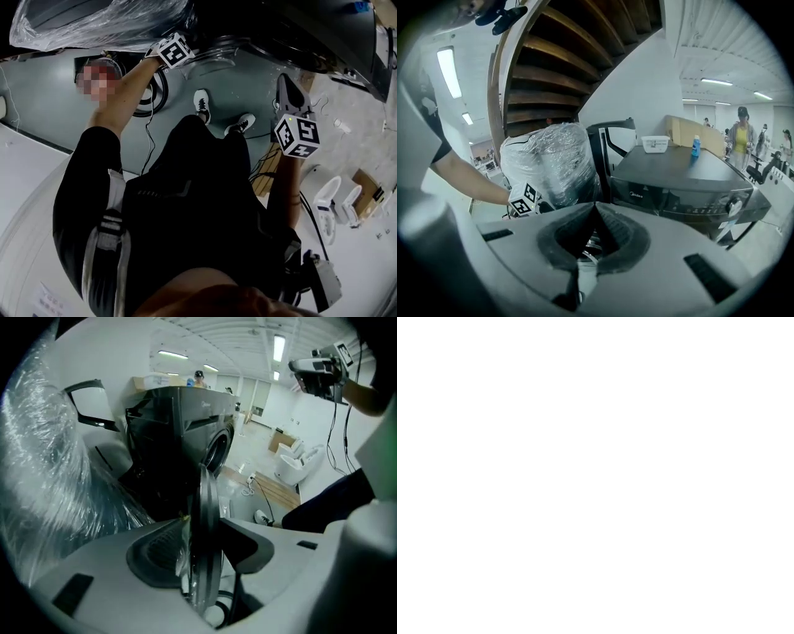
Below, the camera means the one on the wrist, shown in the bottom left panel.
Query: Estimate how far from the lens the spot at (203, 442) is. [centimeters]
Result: Roughly 36 cm
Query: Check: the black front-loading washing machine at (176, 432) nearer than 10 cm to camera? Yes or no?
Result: No
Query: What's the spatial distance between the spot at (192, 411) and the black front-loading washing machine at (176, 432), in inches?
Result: Roughly 3 in
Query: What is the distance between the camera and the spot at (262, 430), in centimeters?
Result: Roughly 392 cm
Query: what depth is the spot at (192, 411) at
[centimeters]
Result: Roughly 24 cm
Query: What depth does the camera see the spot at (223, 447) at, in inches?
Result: Roughly 28 in
